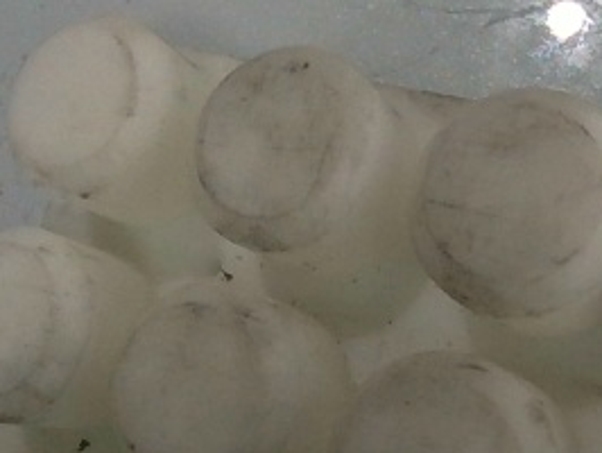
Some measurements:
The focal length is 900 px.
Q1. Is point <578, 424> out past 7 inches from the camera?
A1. No.

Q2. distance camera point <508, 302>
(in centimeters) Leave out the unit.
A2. 9.2

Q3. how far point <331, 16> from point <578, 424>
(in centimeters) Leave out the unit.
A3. 7.6

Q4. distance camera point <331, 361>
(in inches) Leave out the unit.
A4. 4.3

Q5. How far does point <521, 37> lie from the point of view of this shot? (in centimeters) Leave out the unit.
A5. 13.0

